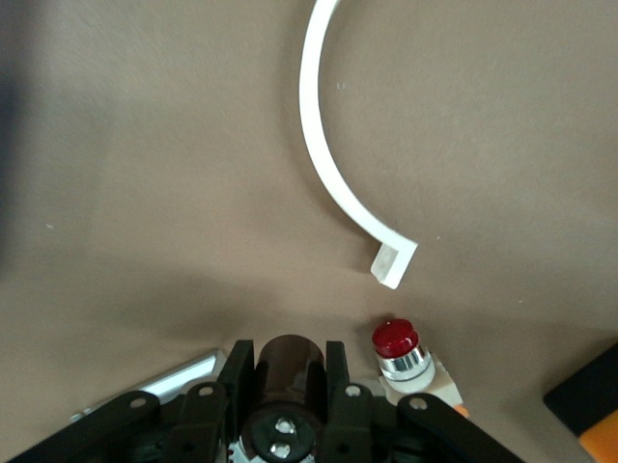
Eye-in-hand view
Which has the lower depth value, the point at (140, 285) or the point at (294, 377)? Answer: The point at (294, 377).
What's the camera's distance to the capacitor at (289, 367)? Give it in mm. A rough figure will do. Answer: Roughly 142 millimeters.
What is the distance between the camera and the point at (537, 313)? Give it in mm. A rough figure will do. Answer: Roughly 216 millimeters.
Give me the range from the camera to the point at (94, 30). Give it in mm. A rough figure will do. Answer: Roughly 164 millimeters.
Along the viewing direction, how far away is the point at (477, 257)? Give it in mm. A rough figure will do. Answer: Roughly 204 millimeters.
